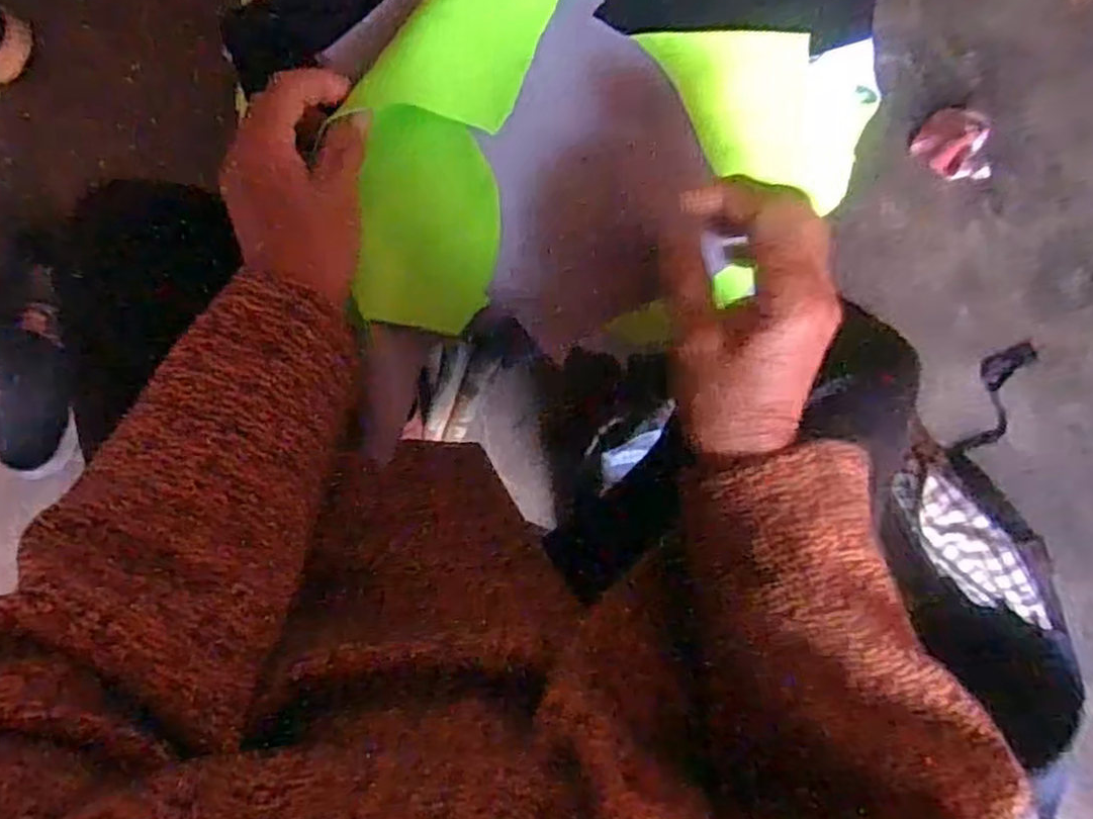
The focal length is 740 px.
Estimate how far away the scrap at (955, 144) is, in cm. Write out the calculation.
Opposite edges: (909, 144), (987, 144)
Real size ≈ 9.5 cm
Apparent size = 987 − 909 = 78 px
Depth = focal length × real size / apparent size = 740 × 9.5 / 78 = 90.1 cm
